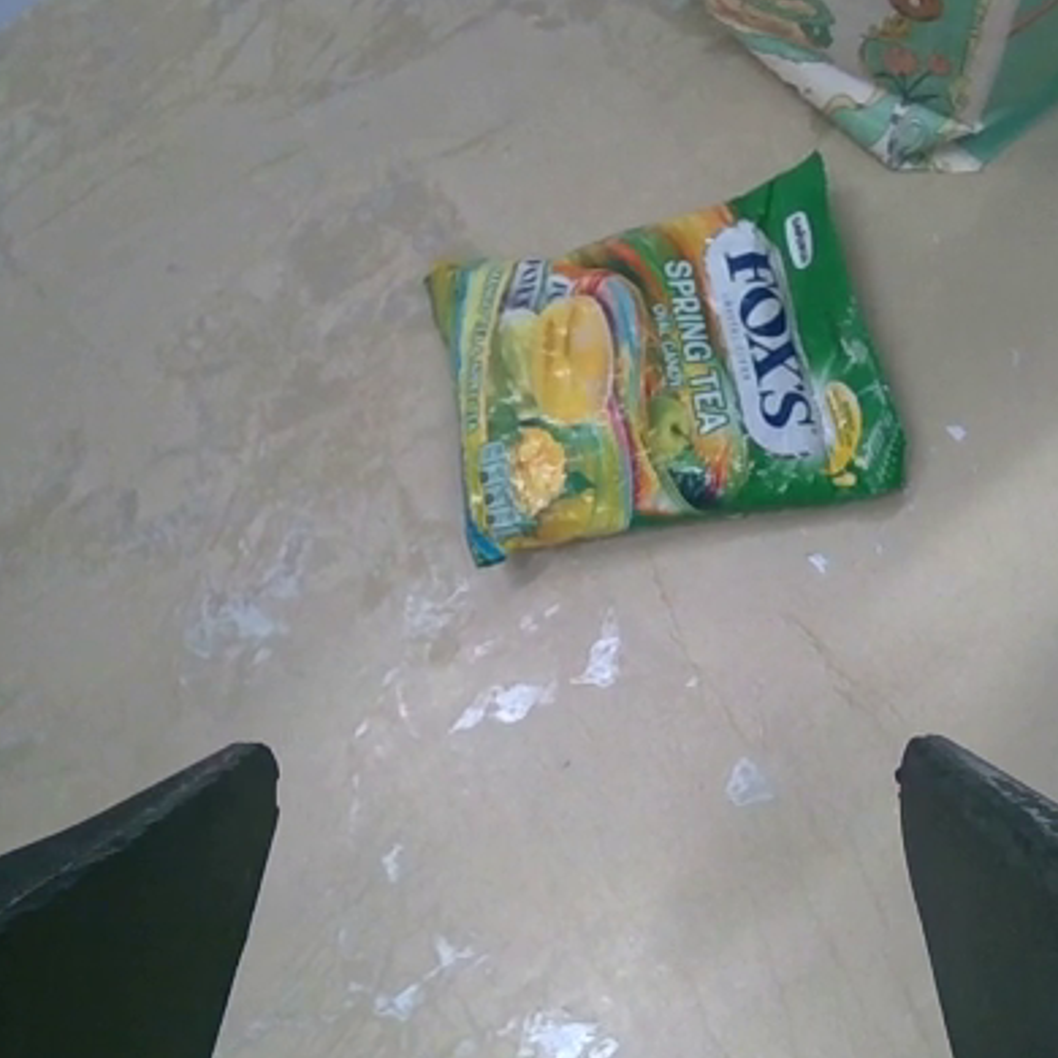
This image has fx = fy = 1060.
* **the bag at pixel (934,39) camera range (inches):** 14.0
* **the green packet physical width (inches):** 6.1
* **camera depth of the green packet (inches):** 15.2
